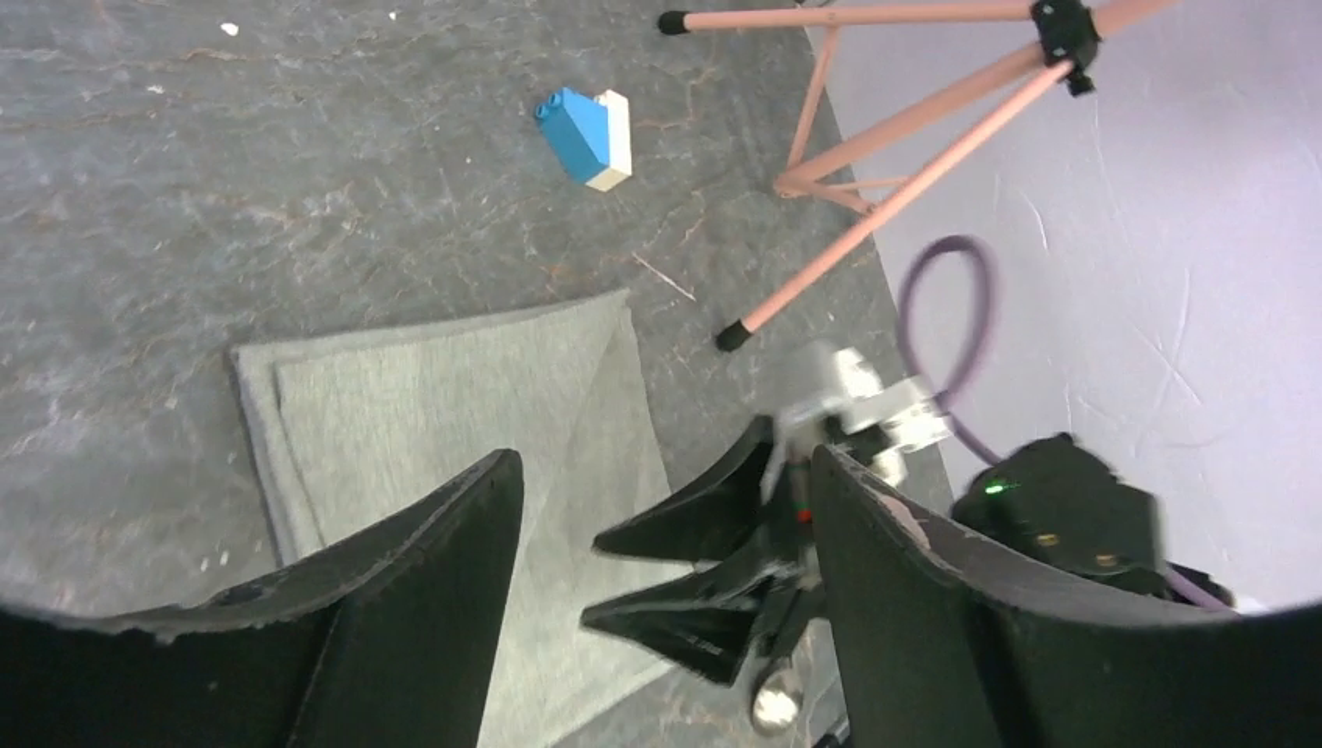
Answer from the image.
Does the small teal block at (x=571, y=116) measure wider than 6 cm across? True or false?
False.
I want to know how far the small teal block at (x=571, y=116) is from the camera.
That's 45.7 cm.
